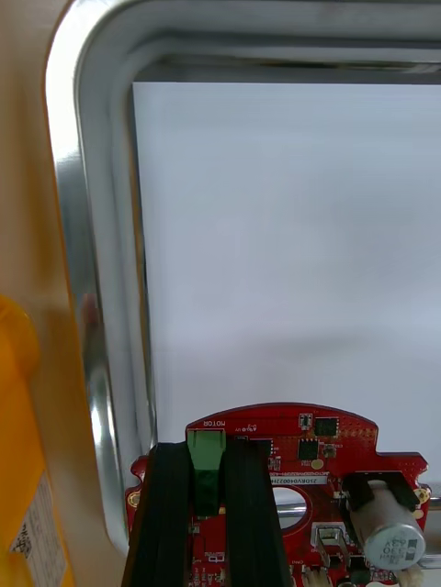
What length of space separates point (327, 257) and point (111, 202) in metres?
0.09

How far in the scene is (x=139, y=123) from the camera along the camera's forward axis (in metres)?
0.13

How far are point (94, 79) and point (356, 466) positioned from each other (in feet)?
0.47

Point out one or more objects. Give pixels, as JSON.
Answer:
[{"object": "board", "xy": [312, 459]}]

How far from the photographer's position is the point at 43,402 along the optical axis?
7.04 inches

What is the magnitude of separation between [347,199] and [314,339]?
6.5 cm

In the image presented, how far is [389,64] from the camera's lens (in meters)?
0.13

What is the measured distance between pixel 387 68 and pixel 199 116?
71mm

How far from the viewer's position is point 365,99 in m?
0.13

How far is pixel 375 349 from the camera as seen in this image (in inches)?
6.82

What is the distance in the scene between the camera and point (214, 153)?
13.9cm

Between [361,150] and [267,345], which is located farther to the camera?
[267,345]

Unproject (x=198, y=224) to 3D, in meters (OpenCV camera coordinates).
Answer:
(-0.005, -0.025, 0.148)

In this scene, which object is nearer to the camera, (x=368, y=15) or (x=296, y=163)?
(x=368, y=15)

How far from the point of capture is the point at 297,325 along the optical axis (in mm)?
167

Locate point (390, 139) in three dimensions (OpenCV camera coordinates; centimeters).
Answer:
(7.0, -5.7, 14.0)

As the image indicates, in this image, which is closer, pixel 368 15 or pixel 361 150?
pixel 368 15

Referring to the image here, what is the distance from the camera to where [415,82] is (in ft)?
0.44
